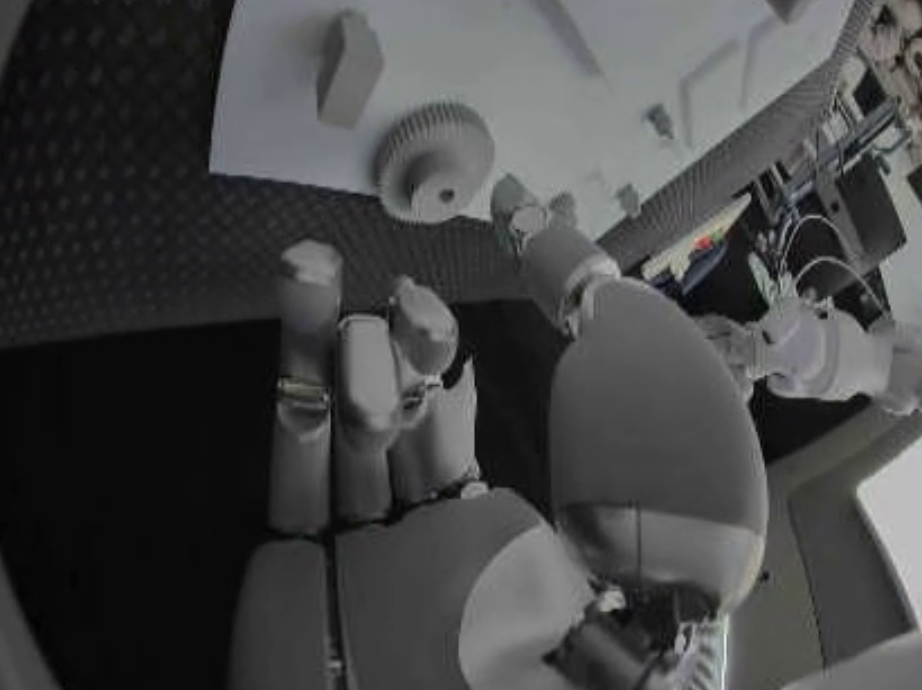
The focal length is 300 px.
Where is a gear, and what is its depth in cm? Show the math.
Position in the image: (432, 158)
Opposite edges: (387, 209), (480, 116)
Size in the image = √((480 - 387)² + (209 - 116)²) = 132 px
Actual size ≈ 5.6 cm
Distance = focal length · actual size / size in the image = 300 · 5.6 / 132 = 12.7 cm
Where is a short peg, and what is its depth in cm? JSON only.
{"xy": [351, 64], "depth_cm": 6.3}
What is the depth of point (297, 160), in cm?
10.5
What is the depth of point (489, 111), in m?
0.132
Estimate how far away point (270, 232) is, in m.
0.132
